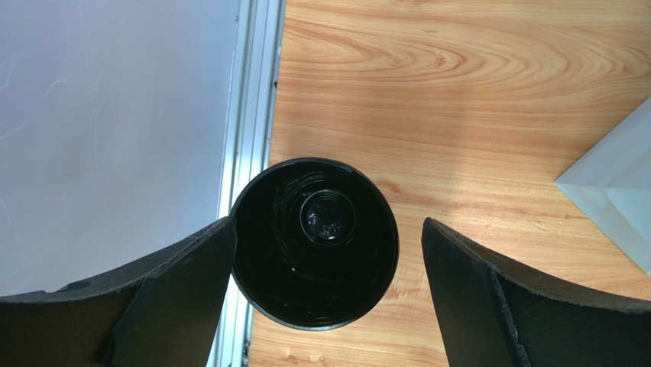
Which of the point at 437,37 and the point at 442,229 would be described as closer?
the point at 442,229

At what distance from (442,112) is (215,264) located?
232mm

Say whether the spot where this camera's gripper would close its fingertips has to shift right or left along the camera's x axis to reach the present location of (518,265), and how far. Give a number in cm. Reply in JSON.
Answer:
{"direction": "right", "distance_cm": 5.5}

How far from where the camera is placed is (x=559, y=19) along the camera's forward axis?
10.68 inches

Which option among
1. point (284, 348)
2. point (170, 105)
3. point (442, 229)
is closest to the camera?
point (442, 229)

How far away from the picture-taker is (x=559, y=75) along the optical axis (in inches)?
10.78

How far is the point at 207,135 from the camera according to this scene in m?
0.313

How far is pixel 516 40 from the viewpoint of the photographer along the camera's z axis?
275 millimetres

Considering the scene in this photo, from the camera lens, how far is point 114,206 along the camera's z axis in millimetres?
200

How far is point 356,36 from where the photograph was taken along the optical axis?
0.286 metres

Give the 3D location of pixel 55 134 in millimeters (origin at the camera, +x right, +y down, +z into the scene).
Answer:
(-132, -25, 157)

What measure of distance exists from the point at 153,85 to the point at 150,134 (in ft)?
0.108

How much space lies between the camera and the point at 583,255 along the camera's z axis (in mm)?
280

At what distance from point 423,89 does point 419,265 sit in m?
0.154

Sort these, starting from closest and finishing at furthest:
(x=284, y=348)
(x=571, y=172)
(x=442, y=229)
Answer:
(x=442, y=229) < (x=571, y=172) < (x=284, y=348)

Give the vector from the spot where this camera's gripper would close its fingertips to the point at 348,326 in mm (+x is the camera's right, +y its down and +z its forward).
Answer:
(18, 109, 152)

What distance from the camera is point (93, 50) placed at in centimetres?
17.1

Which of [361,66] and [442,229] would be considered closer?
[442,229]

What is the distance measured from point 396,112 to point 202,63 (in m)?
0.173

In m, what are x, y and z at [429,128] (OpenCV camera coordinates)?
(0.085, -0.050, 0.285)

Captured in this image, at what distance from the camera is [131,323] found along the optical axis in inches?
2.80

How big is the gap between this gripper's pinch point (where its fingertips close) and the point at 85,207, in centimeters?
13.7

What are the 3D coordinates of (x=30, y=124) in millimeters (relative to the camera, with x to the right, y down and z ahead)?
(-133, -27, 144)

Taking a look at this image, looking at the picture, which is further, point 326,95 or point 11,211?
point 326,95

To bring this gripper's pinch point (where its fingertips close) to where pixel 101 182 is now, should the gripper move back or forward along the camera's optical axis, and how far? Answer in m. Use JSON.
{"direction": "forward", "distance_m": 0.039}

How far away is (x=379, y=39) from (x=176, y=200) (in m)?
0.219

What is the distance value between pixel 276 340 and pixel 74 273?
0.185 meters
